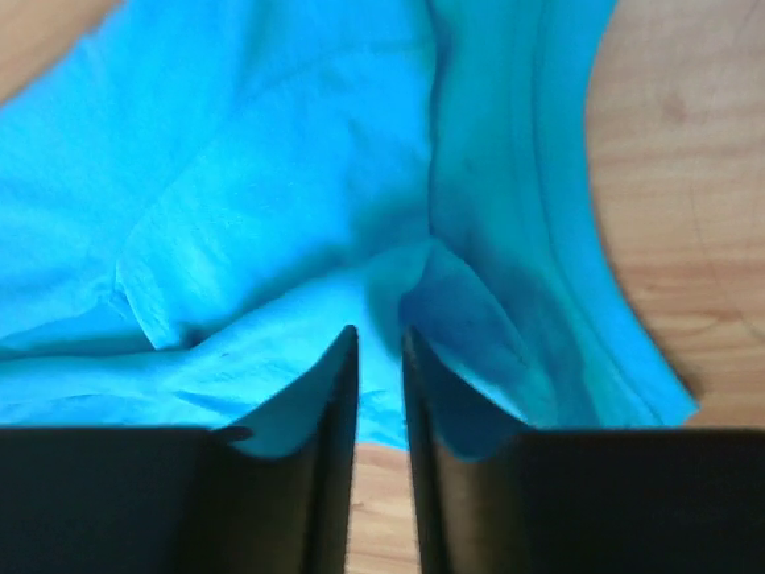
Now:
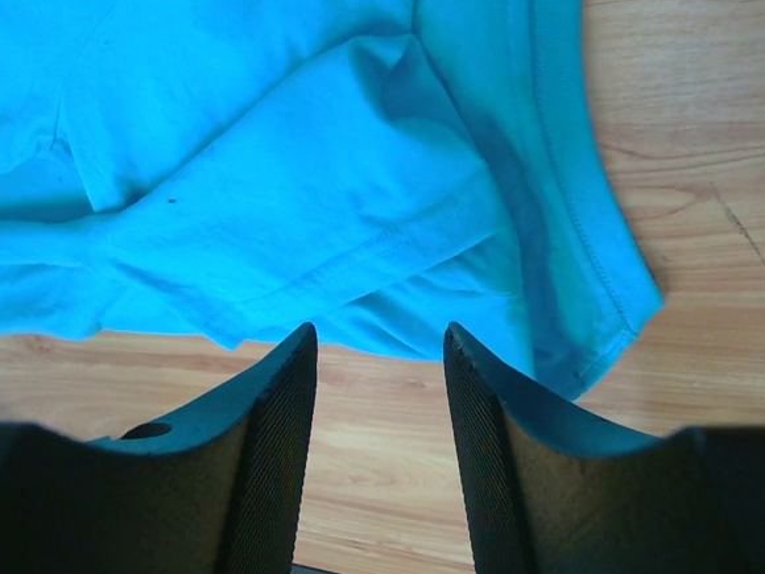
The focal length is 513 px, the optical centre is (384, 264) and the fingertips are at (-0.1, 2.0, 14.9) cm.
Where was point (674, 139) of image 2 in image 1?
[693, 274]
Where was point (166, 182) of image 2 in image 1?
[224, 330]
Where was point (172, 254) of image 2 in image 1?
[233, 384]
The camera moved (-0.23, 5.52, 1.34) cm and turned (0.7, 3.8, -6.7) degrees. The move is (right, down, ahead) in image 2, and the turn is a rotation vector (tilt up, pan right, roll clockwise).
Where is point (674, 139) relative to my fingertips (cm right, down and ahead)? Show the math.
Match in image 1: (693, 274)
Lens distortion: small
Without the rotation = (693, 274) rotated by (-0.7, -3.8, 6.7) degrees = (645, 313)
Parallax in y = 313 − 139 = 174 px
Pixels from centre = 313 − 264 = 49 px
Depth = (focal length × move down − pixels from centre × move ahead) / parallax = (513 × 5.52 − 49 × 1.34) / 174 = (2831.76 − 65.66) / 174 = 2766.1 / 174 = 15.9 cm
Right of the camera = (x − centre x) × depth / focal length = (674 − 384) × 15.9 / 513 = 9.0 cm
Down from the camera = (y − centre y) × depth / focal length = (139 − 264) × 15.9 / 513 = -3.9 cm
Offset = (right, down, depth) − fingertips = (9.0, -3.9, 15.9) − (-0.1, 2.0, 14.9) = (9.1, -5.9, 1.0) cm
Between the fingers? no
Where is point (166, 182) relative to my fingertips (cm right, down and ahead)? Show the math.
Match in image 1: (224, 330)
Lens distortion: small
Without the rotation = (224, 330) rotated by (-0.7, -3.8, 6.7) degrees = (178, 316)
Parallax in y = 316 − 182 = 134 px
Pixels from centre = 316 − 264 = 52 px
Depth = (focal length × move down − pixels from centre × move ahead) / parallax = (513 × 5.52 − 52 × 1.34) / 134 = (2831.76 − 69.68) / 134 = 2762.08 / 134 = 20.6 cm
Right of the camera = (x − centre x) × depth / focal length = (166 − 384) × 20.6 / 513 = -8.8 cm
Down from the camera = (y − centre y) × depth / focal length = (182 − 264) × 20.6 / 513 = -3.3 cm
Offset = (right, down, depth) − fingertips = (-8.8, -3.3, 20.6) − (-0.1, 2.0, 14.9) = (-8.7, -5.3, 5.7) cm
Between the fingers? no
